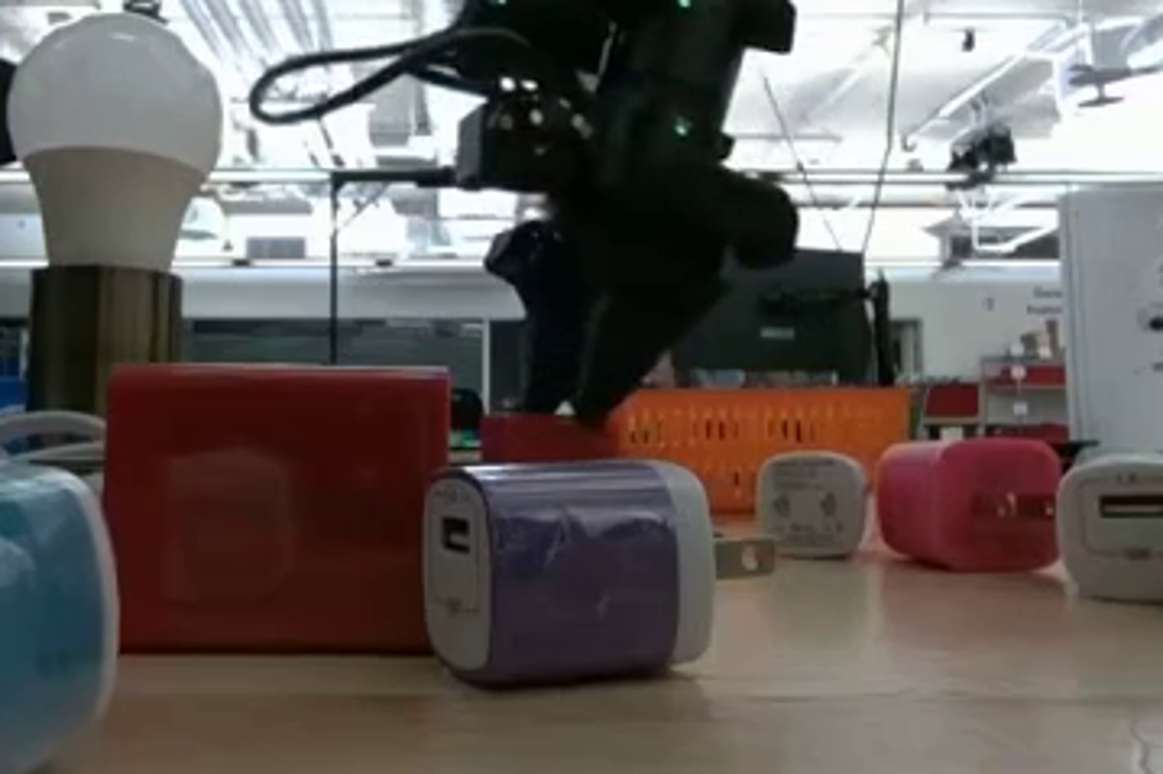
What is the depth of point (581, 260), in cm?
49.6
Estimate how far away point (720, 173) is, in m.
0.385
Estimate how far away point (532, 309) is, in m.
0.498
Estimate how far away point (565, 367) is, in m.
0.491
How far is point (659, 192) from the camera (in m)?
0.380
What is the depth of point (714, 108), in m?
0.468
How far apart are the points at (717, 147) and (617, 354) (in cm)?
11.2
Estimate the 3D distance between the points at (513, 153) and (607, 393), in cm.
10.5
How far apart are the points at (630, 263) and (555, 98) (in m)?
0.073
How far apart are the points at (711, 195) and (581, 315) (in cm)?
12.9
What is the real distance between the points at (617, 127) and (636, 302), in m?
0.077
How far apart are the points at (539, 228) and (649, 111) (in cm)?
8.9
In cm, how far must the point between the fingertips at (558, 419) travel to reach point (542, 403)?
2.7
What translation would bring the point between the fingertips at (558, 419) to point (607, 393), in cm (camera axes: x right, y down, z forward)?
1.7, -1.3, -2.8
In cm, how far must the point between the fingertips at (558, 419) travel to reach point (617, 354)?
4.7
